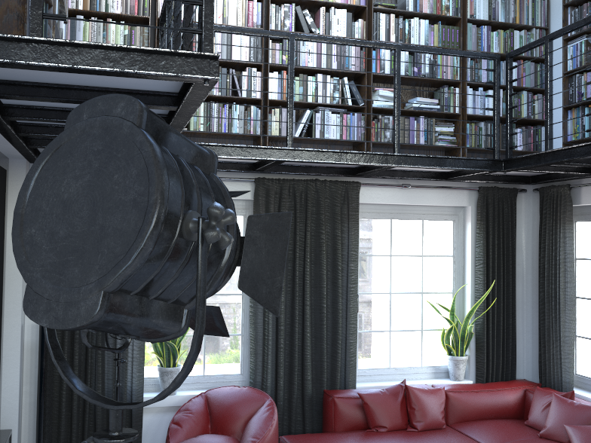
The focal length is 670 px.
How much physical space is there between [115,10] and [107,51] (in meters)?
3.09

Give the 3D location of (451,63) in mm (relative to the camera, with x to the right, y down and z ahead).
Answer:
(1377, -1391, 5866)

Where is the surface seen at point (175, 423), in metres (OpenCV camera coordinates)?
(-0.89, 1.50, 4.96)

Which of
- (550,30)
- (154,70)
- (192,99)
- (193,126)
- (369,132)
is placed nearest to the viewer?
(154,70)

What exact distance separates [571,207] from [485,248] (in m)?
0.81

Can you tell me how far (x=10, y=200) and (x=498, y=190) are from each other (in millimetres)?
4155

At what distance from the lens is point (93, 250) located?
3.30 ft

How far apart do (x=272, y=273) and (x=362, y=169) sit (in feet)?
14.7

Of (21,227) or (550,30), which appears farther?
(550,30)

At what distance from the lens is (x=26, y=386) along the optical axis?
511 cm

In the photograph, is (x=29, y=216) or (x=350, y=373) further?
(x=350, y=373)

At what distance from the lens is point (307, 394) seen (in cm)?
558

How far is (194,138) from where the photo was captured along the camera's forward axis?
550 centimetres

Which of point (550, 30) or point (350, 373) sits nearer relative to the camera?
point (350, 373)

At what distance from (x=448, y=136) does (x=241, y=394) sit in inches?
111

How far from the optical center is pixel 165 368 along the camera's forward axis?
5.32m

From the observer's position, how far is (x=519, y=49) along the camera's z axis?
16.6 ft

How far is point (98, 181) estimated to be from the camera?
1.04m

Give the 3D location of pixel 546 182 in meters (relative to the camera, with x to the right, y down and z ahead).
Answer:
(2.30, -0.36, 6.12)

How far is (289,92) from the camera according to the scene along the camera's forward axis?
15.6 feet

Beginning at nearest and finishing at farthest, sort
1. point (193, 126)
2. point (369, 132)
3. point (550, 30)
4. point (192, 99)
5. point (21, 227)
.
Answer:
point (21, 227) → point (192, 99) → point (193, 126) → point (369, 132) → point (550, 30)

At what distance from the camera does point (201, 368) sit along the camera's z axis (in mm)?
5622

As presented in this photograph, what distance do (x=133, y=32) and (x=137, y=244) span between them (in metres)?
4.54
